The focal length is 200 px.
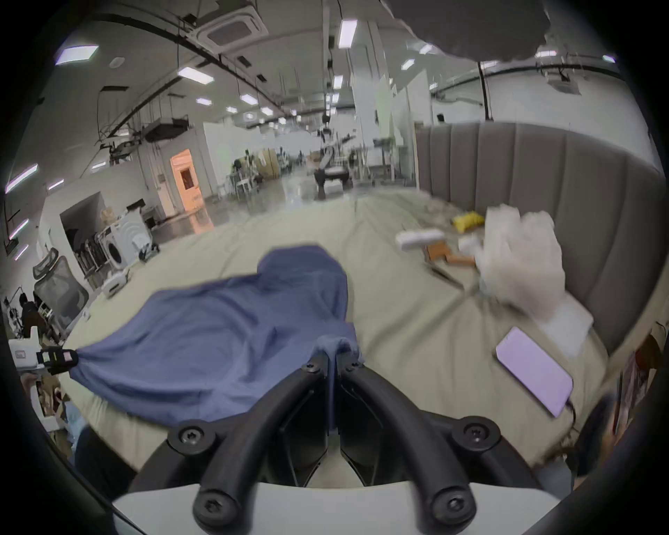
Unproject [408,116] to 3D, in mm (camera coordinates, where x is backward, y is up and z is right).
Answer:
(-2510, 2512, 1227)

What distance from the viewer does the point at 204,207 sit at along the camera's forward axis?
17.861 ft

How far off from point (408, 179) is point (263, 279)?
147.74 inches

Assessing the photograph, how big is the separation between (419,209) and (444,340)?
1.895ft

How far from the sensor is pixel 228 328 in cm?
29.8

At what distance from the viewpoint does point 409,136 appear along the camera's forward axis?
2714 millimetres

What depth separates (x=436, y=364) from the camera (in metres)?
0.231

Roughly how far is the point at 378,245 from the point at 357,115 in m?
5.940

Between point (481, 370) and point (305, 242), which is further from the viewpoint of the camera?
point (305, 242)

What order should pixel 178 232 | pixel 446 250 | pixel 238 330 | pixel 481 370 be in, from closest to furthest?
pixel 481 370
pixel 238 330
pixel 446 250
pixel 178 232

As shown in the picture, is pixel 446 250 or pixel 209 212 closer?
pixel 446 250

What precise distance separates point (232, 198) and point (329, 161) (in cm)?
345.2

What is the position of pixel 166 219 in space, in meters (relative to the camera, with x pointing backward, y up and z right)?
(-5.343, 1.751, -6.093)

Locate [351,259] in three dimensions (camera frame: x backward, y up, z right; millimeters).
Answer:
(-488, 21, 41)

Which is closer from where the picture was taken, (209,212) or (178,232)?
(178,232)

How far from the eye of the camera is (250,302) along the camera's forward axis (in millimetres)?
343

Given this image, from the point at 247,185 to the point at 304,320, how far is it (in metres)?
6.094

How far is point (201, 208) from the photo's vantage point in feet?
18.043

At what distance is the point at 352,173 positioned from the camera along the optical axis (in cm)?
405.5

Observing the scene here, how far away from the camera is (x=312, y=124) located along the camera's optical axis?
5809 millimetres

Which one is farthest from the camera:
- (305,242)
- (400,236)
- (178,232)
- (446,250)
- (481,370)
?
(178,232)

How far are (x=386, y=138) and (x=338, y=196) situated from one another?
1.503m

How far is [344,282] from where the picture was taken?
0.392 m
